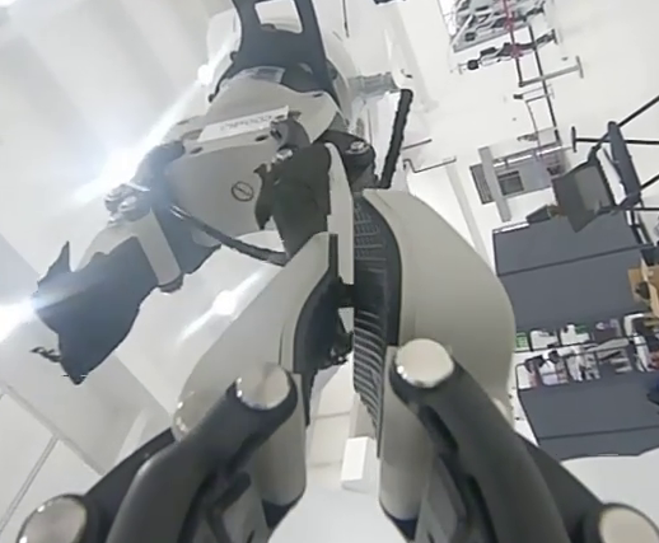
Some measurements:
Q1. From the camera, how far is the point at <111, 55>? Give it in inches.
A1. 225.6 in.

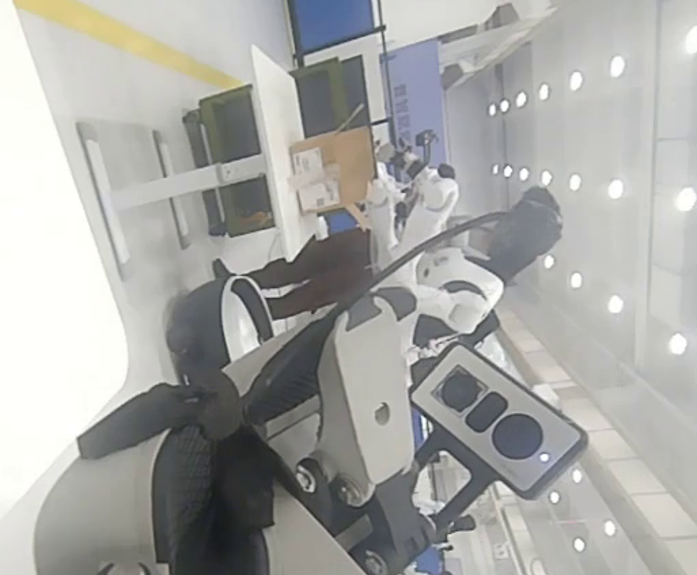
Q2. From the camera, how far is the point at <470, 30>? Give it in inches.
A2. 284.8 in.

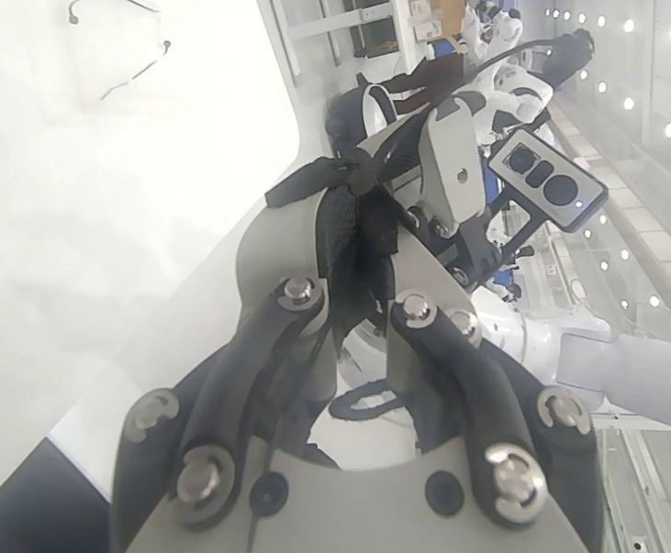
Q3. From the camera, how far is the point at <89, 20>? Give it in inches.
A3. 10.7 in.

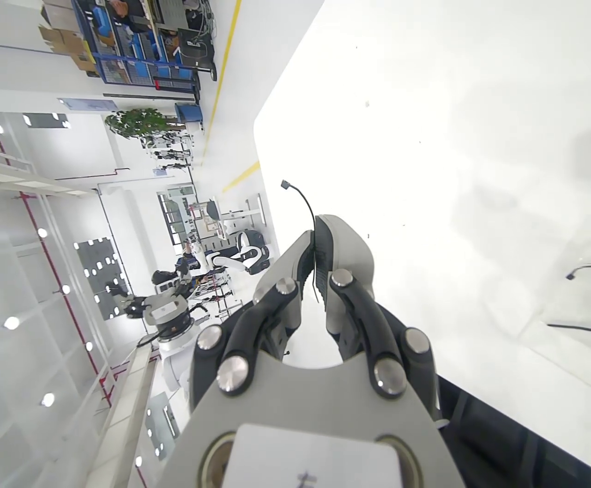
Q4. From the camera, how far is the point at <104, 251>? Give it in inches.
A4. 209.3 in.

